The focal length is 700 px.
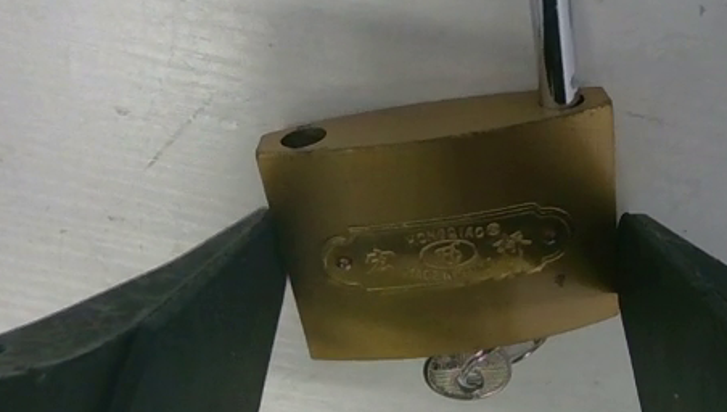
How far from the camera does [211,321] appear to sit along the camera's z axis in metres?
0.109

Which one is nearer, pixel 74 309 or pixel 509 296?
pixel 74 309

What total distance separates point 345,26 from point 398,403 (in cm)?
9.7

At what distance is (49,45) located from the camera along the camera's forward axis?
5.47 inches

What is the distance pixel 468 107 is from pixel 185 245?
0.230 feet

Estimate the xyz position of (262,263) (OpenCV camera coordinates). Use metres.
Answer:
(-0.018, 0.010, 0.135)

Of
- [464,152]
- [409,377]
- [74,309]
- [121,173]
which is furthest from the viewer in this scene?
[409,377]

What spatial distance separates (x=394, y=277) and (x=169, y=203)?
0.169 feet

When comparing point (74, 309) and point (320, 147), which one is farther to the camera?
point (320, 147)

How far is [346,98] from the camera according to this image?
13.9 cm

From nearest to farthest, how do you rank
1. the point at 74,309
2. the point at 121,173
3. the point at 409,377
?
the point at 74,309
the point at 121,173
the point at 409,377

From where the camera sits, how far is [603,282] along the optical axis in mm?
140

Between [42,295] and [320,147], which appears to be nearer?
[320,147]

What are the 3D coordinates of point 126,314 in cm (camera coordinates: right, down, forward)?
(-2.9, 1.3, 9.4)

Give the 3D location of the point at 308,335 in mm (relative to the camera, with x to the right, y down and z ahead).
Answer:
(-11, 26, 150)

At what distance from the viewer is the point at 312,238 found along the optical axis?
13.9cm

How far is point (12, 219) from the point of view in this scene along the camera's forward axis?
161 mm

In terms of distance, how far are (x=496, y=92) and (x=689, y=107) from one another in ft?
0.129

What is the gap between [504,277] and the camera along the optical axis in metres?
0.138

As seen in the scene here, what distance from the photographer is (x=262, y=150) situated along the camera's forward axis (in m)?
0.136

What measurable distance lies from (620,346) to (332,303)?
0.072 metres

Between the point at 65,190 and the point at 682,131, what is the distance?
12.9cm

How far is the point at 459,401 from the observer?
179 millimetres
